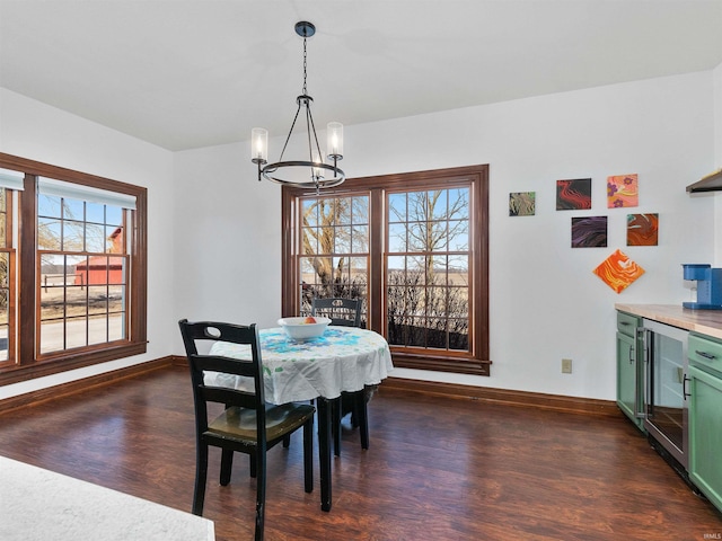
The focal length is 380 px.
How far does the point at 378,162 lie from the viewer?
13.5ft

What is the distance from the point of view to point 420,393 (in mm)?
3857

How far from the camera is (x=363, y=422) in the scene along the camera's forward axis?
8.65 ft

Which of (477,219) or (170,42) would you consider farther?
(477,219)

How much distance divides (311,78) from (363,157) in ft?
3.72

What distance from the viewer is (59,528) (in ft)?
1.57

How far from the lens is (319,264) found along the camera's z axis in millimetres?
4465

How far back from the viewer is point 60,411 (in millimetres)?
3369

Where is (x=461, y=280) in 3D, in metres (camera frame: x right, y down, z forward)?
(1.03, 0.10, 3.86)

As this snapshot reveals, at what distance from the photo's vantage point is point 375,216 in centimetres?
414

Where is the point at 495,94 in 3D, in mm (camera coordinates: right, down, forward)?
(1243, -1628, 3486)

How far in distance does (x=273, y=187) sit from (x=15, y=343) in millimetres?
2928

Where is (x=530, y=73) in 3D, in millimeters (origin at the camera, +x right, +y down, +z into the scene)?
(1403, -1627, 3125)

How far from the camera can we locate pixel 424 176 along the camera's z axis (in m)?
3.89

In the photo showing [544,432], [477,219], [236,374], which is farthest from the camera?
[477,219]

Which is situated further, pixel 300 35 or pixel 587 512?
pixel 300 35

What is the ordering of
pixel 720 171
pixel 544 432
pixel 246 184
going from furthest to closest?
1. pixel 246 184
2. pixel 544 432
3. pixel 720 171

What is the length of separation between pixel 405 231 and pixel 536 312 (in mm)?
1514

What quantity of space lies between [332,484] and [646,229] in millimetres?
3192

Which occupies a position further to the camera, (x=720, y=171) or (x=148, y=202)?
(x=148, y=202)

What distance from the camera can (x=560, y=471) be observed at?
2.37m

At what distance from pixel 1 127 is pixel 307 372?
12.2ft

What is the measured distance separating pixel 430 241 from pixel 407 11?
83.0 inches
